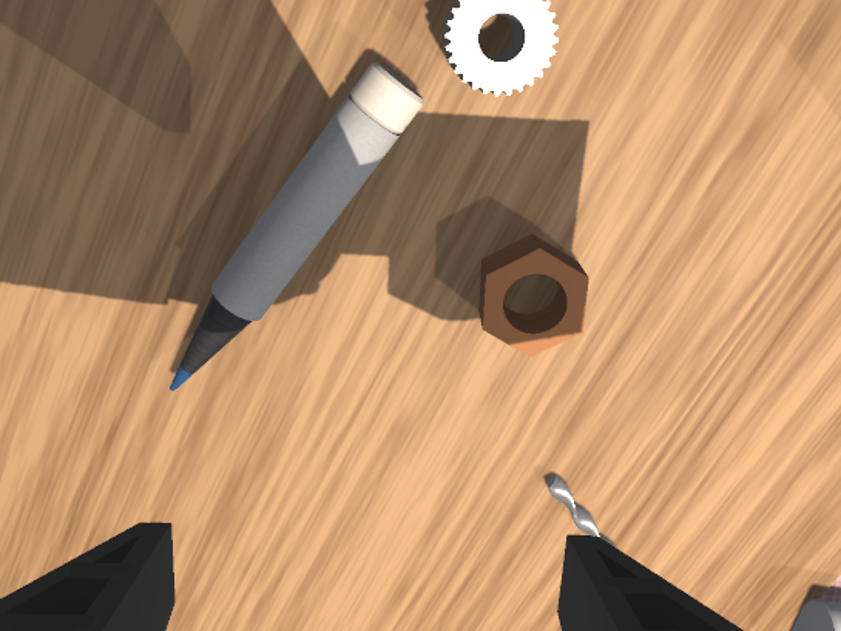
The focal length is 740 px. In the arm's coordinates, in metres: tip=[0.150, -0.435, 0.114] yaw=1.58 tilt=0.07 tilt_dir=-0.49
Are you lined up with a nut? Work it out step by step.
Nut: pixel (539, 323)
Spot straight below the gripper: (388, 344)
Error right in the image ≈ 0.040 m
Error up in the image ≈ 0.012 m
Image right, in the arm's axes = (cos(yaw), sin(yaw)) = (cos(1.58), sin(1.58)) = (-0.009, 1.000)
Image up, in the arm's axes = (-sin(yaw), cos(yaw)) = (-1.000, -0.009)
Move = error right × image right + error up × image up = 0.040 × (-0.009, 1.000) + 0.012 × (-1.000, -0.009) = (-0.012, 0.040) m
Target = tip + move = (0.150, -0.435) + (-0.012, 0.040) = (0.138, -0.395) m
Length of the move = √((-0.012)² + 0.040²) = 0.042 m
Lined up (within 0.02 m)? 0.042 ≥ 0.02, so no
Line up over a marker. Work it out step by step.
Marker: pixel (303, 210)
Spot straight below the gripper: (388, 344)
Error right in the image ≈ -0.022 m
Error up in the image ≈ 0.041 m
Image right, in the arm's axes = (cos(yaw), sin(yaw)) = (cos(1.58), sin(1.58)) = (-0.009, 1.000)
Image up, in the arm's axes = (-sin(yaw), cos(yaw)) = (-1.000, -0.009)
Move = error right × image right + error up × image up = -0.022 × (-0.009, 1.000) + 0.041 × (-1.000, -0.009) = (-0.041, -0.022) m
Target = tip + move = (0.150, -0.435) + (-0.041, -0.022) = (0.109, -0.457) m
Length of the move = √((-0.041)² + (-0.022)²) = 0.047 m
Lined up before the move (within 0.02 m)? 0.047 ≥ 0.02, so no
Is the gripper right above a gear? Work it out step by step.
Gear: pixel (523, 36)
Spot straight below the gripper: (388, 344)
Error right in the image ≈ 0.027 m
Error up in the image ≈ 0.084 m
Image right, in the arm's axes = (cos(yaw), sin(yaw)) = (cos(1.58), sin(1.58)) = (-0.009, 1.000)
Image up, in the arm's axes = (-sin(yaw), cos(yaw)) = (-1.000, -0.009)
Move = error right × image right + error up × image up = 0.027 × (-0.009, 1.000) + 0.084 × (-1.000, -0.009) = (-0.084, 0.026) m
Target = tip + move = (0.150, -0.435) + (-0.084, 0.026) = (0.066, -0.409) m
Length of the move = √((-0.084)² + 0.026²) = 0.088 m
Lined up (within 0.02 m)? 0.088 ≥ 0.02, so no
